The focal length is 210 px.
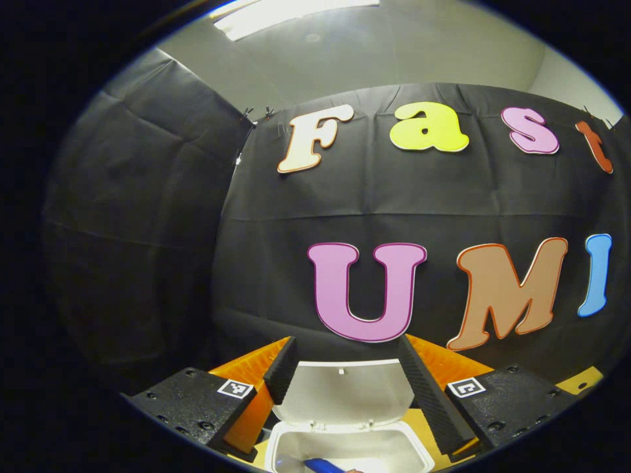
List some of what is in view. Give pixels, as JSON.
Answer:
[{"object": "raised lid", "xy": [344, 394]}]

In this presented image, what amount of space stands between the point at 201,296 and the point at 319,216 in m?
0.539

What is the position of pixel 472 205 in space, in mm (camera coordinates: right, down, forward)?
(355, -83, 371)

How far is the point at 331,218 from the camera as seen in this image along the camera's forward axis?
55.1 centimetres

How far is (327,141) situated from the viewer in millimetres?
618

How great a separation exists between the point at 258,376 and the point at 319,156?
64.9 centimetres

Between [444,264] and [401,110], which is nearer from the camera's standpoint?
[444,264]

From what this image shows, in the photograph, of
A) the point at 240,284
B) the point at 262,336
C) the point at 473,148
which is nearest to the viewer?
the point at 473,148

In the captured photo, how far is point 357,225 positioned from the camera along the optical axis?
509mm

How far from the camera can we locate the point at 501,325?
28.8cm

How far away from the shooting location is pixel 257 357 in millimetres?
107

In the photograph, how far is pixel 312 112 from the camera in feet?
2.326

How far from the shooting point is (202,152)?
0.614 meters

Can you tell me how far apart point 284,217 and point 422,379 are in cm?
59.7

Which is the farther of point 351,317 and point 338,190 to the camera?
point 338,190

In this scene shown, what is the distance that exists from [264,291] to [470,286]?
56.7cm

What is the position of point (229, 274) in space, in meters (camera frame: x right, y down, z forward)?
(-0.311, 0.148, 0.685)

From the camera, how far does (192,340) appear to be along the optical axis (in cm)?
56.8
